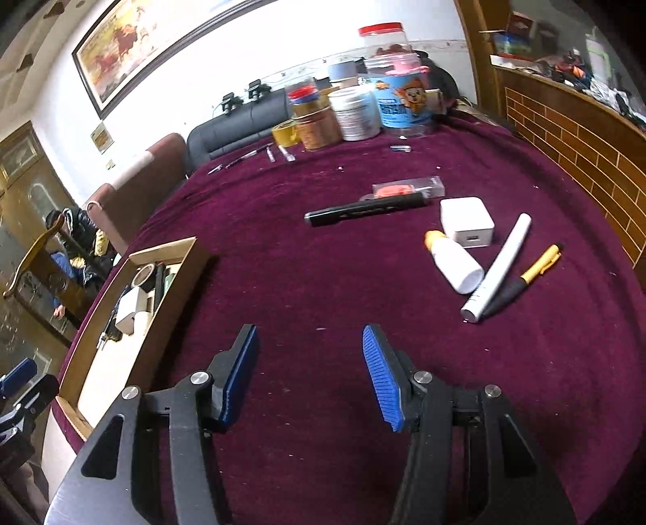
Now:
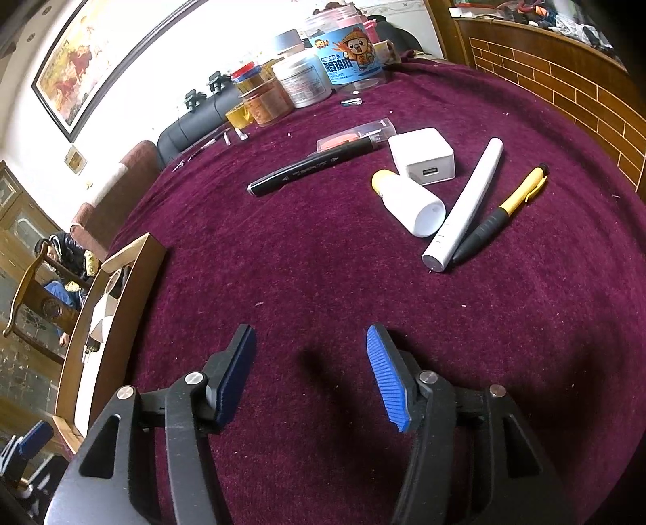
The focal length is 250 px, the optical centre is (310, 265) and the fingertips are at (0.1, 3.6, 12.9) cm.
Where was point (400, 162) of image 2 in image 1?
[450, 226]
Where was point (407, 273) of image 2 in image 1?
[449, 321]
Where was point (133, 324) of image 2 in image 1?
[170, 324]
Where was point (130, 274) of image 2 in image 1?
[174, 274]
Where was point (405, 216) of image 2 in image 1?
[453, 276]
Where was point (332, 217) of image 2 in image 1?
[389, 263]
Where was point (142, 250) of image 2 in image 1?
[188, 253]
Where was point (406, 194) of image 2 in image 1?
[455, 257]
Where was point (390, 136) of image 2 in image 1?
[441, 197]
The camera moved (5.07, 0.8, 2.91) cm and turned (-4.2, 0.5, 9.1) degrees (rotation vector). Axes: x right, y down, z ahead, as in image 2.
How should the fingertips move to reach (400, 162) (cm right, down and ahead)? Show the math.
Match in image 1: (450, 226)
Lens distortion: too large to triangulate
Estimated depth ~ 16.1 cm
Right of the camera ~ 6.5 cm
Down from the camera ~ -7.5 cm
Offset = (right, down, depth) - fingertips = (6.5, -7.5, 16.1) - (0.1, 3.6, 12.9) = (6.4, -11.1, 3.2) cm
Between the fingers? no
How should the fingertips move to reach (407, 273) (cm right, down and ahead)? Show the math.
Match in image 1: (449, 321)
Lens distortion: too large to triangulate
Estimated depth ~ 13.7 cm
Right of the camera ~ 5.7 cm
Down from the camera ~ 0.5 cm
Offset = (right, down, depth) - fingertips = (5.7, 0.5, 13.7) - (0.1, 3.6, 12.9) = (5.6, -3.1, 0.8) cm
Between the fingers? no
